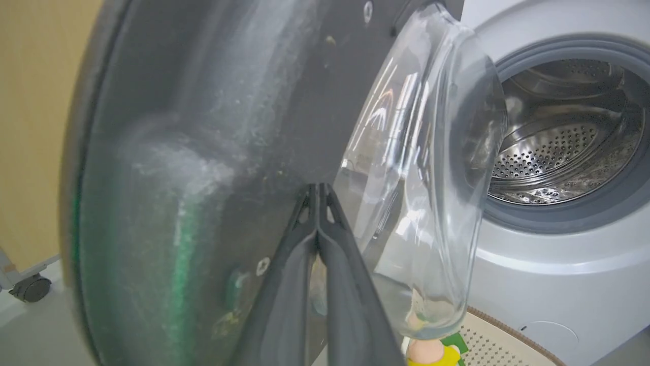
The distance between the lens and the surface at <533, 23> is 0.342 m.
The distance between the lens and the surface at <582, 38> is 0.324 m.
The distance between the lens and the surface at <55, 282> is 0.627 m.
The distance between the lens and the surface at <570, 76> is 0.356 m.
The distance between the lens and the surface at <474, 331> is 0.495 m.
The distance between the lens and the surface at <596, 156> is 0.387 m.
